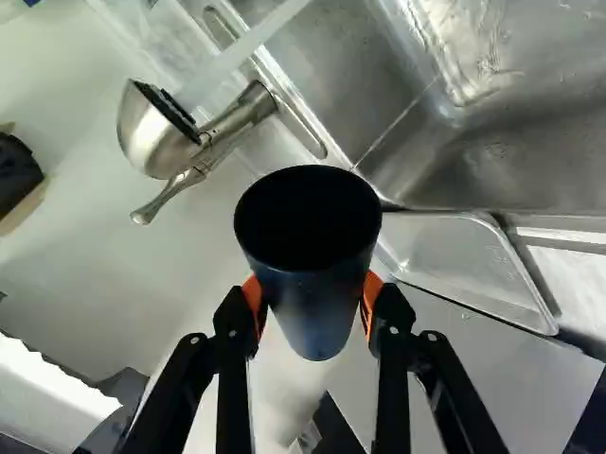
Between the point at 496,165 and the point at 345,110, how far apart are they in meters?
0.219

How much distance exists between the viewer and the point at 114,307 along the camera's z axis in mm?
400

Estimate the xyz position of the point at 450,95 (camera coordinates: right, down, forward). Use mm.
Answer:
(222, -227, 359)

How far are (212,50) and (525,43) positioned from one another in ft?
1.498

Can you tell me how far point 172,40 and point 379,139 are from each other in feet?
1.237

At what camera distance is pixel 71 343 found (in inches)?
14.95

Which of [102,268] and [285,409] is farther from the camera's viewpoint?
[285,409]

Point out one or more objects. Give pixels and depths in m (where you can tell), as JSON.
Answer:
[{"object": "dark blue cup", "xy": [316, 285]}, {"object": "faucet", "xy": [226, 131], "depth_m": 0.300}]

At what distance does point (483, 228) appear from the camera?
25.2 cm

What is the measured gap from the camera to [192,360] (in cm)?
11.0

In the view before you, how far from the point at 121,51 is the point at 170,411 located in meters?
0.537

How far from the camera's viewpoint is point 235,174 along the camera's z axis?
453 millimetres

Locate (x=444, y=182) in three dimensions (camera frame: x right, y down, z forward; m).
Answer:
(0.185, -0.076, 0.314)

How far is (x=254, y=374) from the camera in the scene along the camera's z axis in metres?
0.514

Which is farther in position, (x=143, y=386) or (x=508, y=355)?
(x=143, y=386)

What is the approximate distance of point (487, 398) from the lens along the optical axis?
304mm

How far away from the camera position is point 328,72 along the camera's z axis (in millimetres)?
331

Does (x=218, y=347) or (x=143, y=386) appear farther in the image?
(x=143, y=386)
